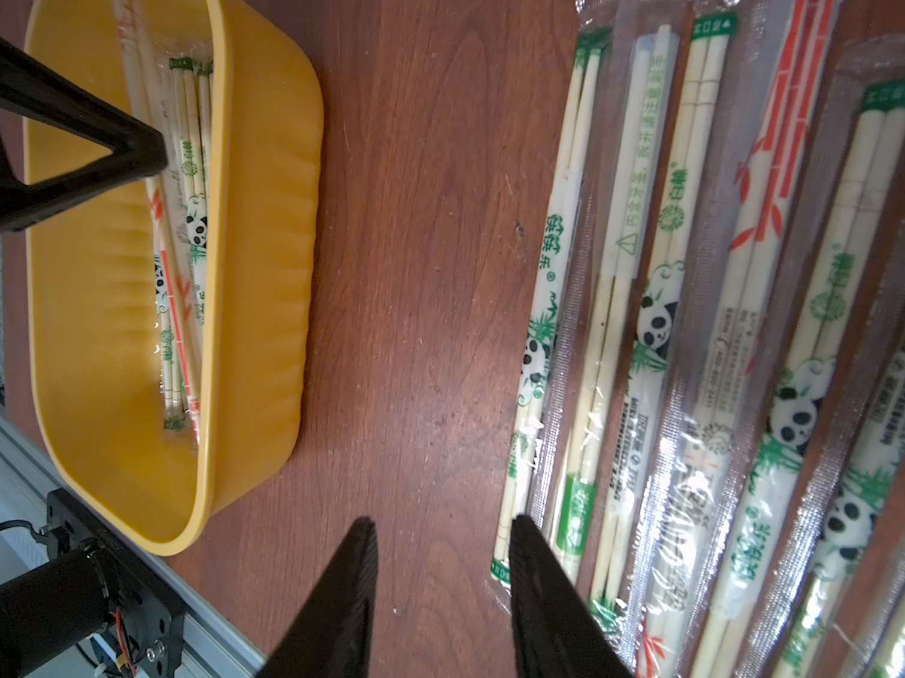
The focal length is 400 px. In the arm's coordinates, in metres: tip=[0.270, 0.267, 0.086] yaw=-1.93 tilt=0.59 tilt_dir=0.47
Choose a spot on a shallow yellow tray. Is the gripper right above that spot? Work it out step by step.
Shallow yellow tray: at (156, 485)
Spot straight below the gripper: (533, 443)
Offset right in the picture ≈ -0.196 m
Offset up in the picture ≈ -0.045 m
Picture right, in the arm's axes = (cos(yaw), sin(yaw)) = (cos(-1.93), sin(-1.93)) = (-0.352, -0.936)
Picture up, in the arm's axes = (-sin(yaw), cos(yaw)) = (0.936, -0.352)
Move = offset right × picture right + offset up × picture up = -0.196 × (-0.352, -0.936) + (-0.045) × (0.936, -0.352) = (0.027, 0.199) m
Goal = tip + move = (0.270, 0.267) + (0.027, 0.199) = (0.297, 0.466) m
Length of the move = √(0.027² + 0.199²) = 0.201 m
Lined up (within 0.02 m)? 0.201 ≥ 0.02, so no
